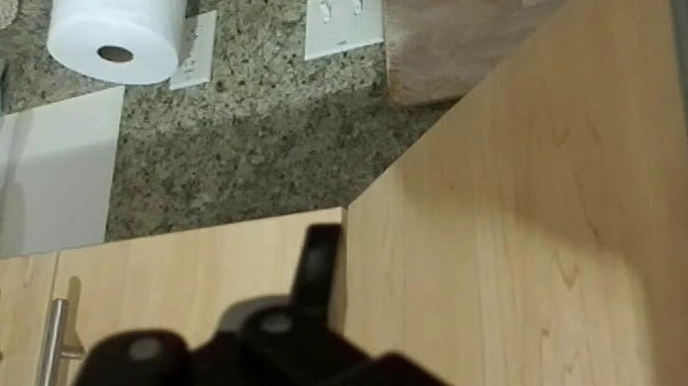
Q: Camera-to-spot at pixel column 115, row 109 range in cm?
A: 115.7
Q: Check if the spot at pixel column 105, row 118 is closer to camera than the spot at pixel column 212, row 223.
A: No.
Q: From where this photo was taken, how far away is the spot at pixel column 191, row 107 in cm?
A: 106.7
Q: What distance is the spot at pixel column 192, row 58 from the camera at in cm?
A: 109.5
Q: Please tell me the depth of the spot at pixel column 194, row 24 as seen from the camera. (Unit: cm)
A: 111.2
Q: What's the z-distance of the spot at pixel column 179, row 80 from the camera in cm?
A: 109.5
